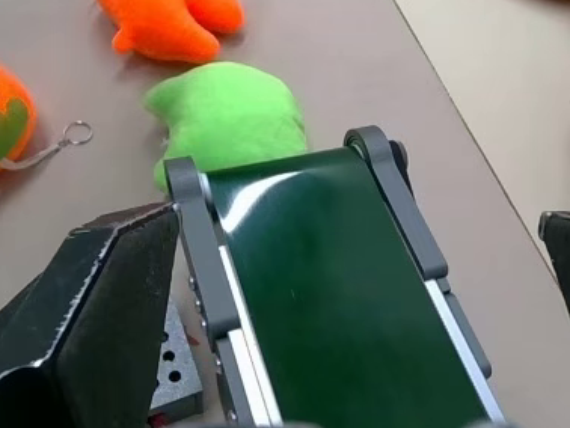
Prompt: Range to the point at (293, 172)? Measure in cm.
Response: Roughly 29 cm

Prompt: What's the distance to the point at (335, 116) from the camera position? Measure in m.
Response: Roughly 0.39 m

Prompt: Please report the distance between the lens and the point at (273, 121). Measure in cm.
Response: Roughly 34 cm

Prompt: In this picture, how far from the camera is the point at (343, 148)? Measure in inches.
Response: Roughly 12 in

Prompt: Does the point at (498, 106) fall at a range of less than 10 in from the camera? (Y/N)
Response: N

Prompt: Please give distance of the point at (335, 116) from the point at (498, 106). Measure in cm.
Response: Roughly 12 cm

